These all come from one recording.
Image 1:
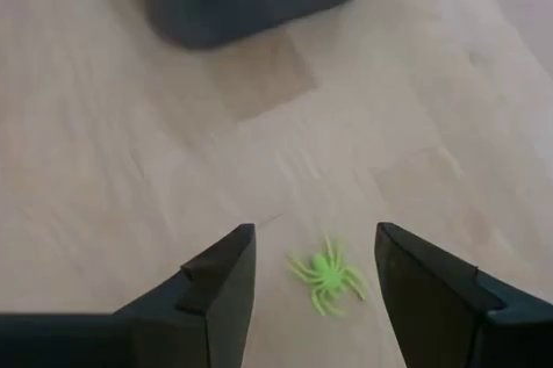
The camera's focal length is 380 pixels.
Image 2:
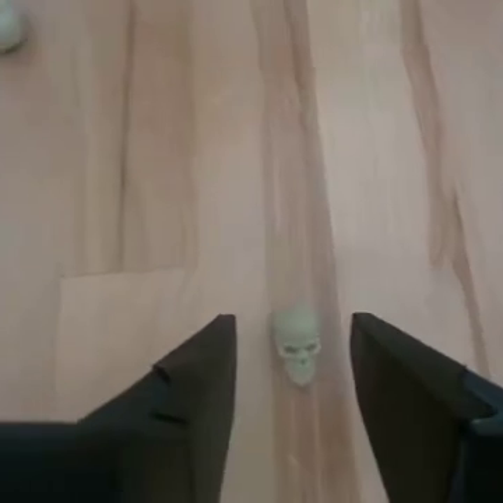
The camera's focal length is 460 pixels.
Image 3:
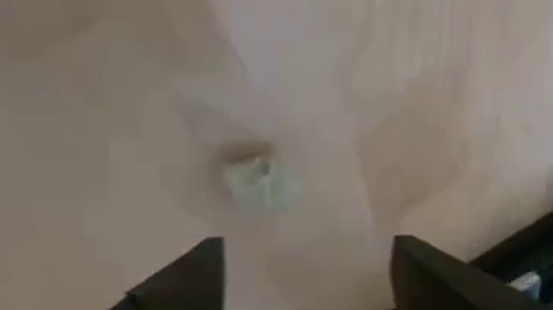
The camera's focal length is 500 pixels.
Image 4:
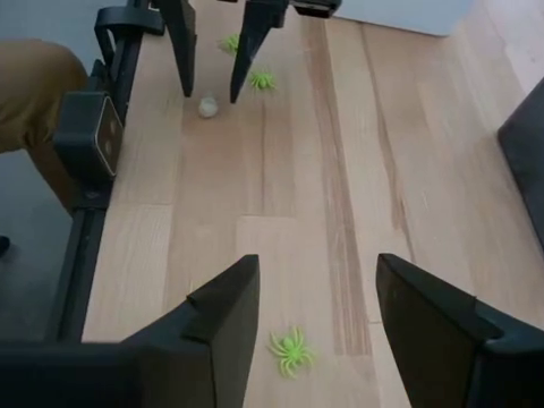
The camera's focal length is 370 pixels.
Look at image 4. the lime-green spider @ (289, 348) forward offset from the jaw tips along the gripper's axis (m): 0.108
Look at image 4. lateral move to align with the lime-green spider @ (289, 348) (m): 0.003 left
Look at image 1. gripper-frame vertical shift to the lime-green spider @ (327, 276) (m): 0.048 down
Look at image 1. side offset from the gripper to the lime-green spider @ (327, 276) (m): 0.013 right
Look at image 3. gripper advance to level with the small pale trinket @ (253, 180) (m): 0.056
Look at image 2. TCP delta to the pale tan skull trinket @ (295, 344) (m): 0.005 right, 0.025 down, 0.034 forward
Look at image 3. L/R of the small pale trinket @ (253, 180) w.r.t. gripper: left
